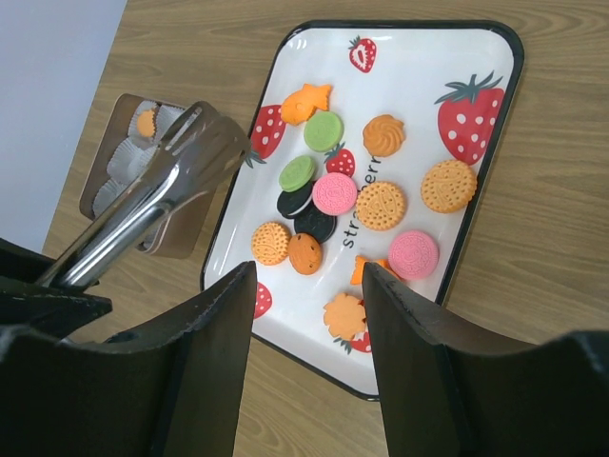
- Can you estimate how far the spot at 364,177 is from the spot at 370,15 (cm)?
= 18.5
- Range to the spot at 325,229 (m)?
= 0.373
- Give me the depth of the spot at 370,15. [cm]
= 40.3
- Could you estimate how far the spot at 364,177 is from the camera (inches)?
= 14.7
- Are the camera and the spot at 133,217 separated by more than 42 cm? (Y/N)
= N
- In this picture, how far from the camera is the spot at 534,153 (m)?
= 0.306
